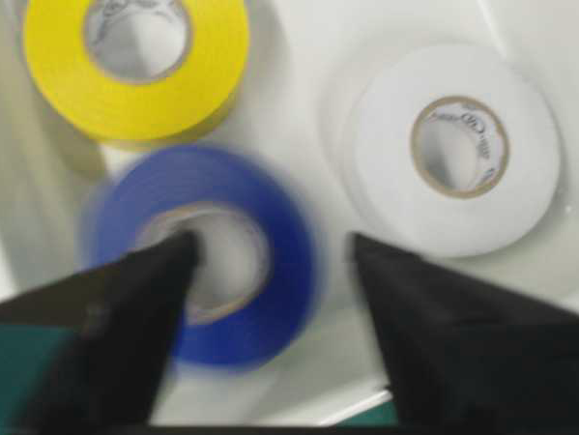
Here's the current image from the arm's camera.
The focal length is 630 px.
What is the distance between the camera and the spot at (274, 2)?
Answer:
around 243 mm
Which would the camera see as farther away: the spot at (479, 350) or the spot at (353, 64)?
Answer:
the spot at (353, 64)
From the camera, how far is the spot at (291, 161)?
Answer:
around 234 mm
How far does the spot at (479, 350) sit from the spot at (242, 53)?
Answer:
around 160 mm
